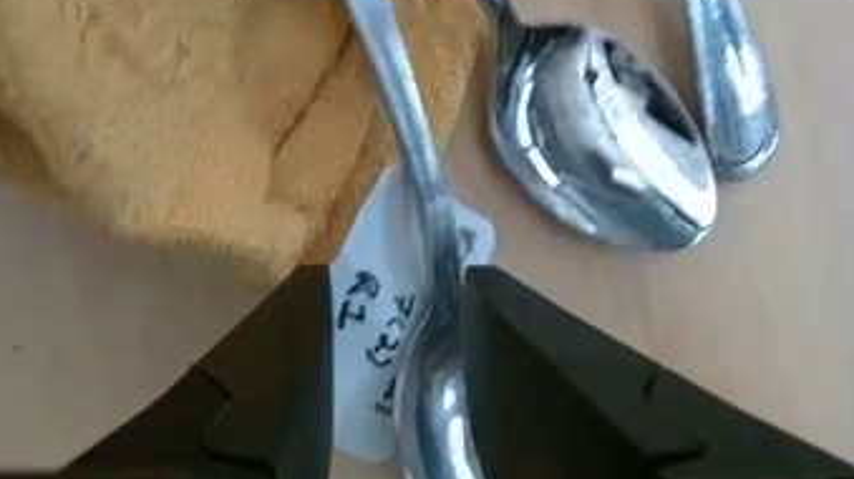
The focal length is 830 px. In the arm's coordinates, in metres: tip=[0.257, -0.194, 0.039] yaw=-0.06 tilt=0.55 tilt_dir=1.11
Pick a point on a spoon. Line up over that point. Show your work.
Spoon: pixel (444, 250)
Spot straight below the gripper: (322, 309)
Error right in the image ≈ 0.022 m
Error up in the image ≈ 0.010 m
Image right, in the arm's axes = (cos(yaw), sin(yaw)) = (cos(-0.06), sin(-0.06)) = (0.998, -0.060)
Image up, in the arm's axes = (-sin(yaw), cos(yaw)) = (0.060, 0.998)
Move = error right × image right + error up × image up = 0.022 × (0.998, -0.060) + 0.010 × (0.060, 0.998) = (0.023, 0.009) m
Goal = tip + move = (0.257, -0.194) + (0.023, 0.009) = (0.280, -0.185) m
Length of the move = √(0.023² + 0.009²) = 0.025 m
Already lined up (within 0.02 m)? 0.025 ≥ 0.02, so no
